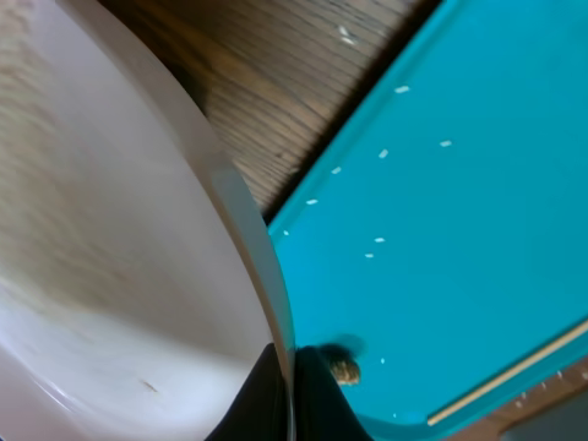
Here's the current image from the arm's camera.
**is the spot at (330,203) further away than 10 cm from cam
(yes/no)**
yes

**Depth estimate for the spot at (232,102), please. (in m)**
0.206 m

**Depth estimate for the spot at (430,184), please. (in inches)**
9.4 in

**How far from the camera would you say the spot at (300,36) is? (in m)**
0.189 m

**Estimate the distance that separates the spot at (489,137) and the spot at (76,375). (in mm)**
233 mm

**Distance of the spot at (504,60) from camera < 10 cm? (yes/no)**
no

